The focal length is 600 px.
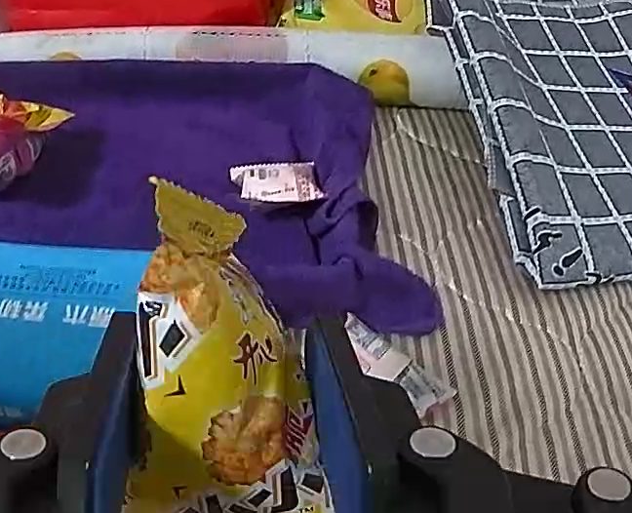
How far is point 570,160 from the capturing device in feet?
1.254

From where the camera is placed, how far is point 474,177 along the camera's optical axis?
42.1 cm

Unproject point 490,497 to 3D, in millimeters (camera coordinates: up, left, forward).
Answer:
(-32, -24, 73)

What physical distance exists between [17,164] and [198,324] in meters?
0.279

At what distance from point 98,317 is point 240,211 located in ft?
0.479

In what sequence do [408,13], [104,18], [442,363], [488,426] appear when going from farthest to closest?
[408,13], [104,18], [442,363], [488,426]

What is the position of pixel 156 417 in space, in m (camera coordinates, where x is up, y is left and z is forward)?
(-0.030, 0.028, 0.103)

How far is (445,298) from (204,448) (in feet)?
0.827

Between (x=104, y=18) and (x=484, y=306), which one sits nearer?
(x=484, y=306)

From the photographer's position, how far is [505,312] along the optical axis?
337 millimetres

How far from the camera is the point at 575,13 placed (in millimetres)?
486

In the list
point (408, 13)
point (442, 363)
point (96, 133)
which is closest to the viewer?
point (442, 363)

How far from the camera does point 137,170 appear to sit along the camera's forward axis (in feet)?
1.232

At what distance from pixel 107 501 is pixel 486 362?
0.851ft

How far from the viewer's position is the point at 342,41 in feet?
1.447

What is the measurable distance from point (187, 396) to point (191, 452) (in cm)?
1.1

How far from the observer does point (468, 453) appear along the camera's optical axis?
8.2cm

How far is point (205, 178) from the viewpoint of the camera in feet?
1.238

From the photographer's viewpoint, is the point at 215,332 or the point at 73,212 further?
the point at 73,212

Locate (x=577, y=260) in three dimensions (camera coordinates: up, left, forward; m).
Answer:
(-0.006, -0.156, 0.334)

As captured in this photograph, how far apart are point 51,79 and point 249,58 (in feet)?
0.500

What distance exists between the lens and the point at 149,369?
0.342 feet

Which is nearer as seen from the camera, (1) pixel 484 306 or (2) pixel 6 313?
(2) pixel 6 313
